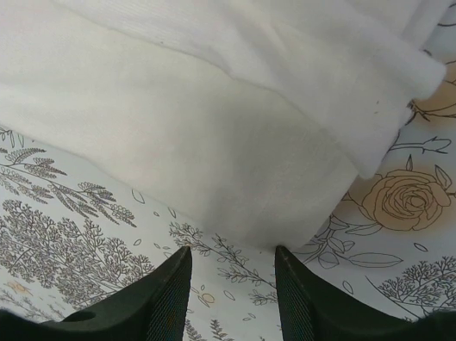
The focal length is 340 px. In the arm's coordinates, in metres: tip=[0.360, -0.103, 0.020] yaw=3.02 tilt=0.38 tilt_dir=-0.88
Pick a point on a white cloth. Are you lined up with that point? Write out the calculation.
White cloth: pixel (178, 105)
Going straight down, the gripper lands at: (238, 240)
Offset right in the image ≈ -0.021 m
Offset up in the image ≈ 0.063 m
Image right, in the arm's axes = (cos(yaw), sin(yaw)) = (cos(3.02), sin(3.02)) = (-0.993, 0.121)
Image up, in the arm's axes = (-sin(yaw), cos(yaw)) = (-0.121, -0.993)
Move = offset right × image right + offset up × image up = -0.021 × (-0.993, 0.121) + 0.063 × (-0.121, -0.993) = (0.013, -0.065) m
New position = tip + move = (0.360, -0.103) + (0.013, -0.065) = (0.373, -0.168) m
Length of the move = √(0.013² + (-0.065)²) = 0.066 m
Lined up (within 0.02 m)? 0.066 ≥ 0.02, so no
